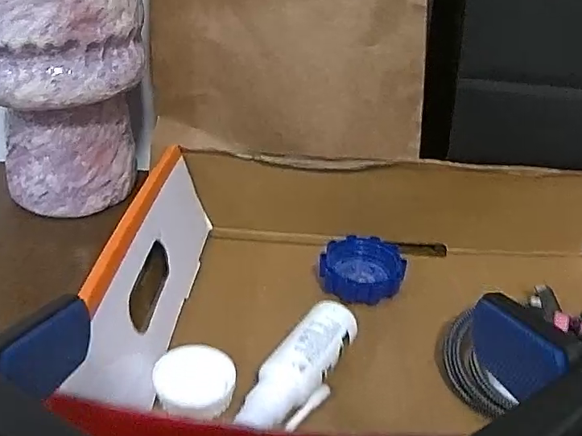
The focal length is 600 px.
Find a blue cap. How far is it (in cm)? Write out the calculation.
Location: (361, 268)
Endpoints: (318, 268), (404, 272)
Apparent size = √((404 − 318)² + (272 − 268)²) = 86 px
Physical size ≈ 5.4 cm
Distance from the camera = focal length × physical size / apparent size = 600 × 5.4 / 86 = 37.7 cm
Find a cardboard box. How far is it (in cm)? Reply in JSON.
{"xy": [456, 210], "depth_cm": 40.2}
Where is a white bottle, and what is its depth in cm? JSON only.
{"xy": [307, 359], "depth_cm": 27.8}
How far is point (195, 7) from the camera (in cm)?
42.9
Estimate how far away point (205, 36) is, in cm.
43.1
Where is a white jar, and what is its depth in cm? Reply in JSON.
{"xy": [194, 379], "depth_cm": 27.8}
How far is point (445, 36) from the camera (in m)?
0.404
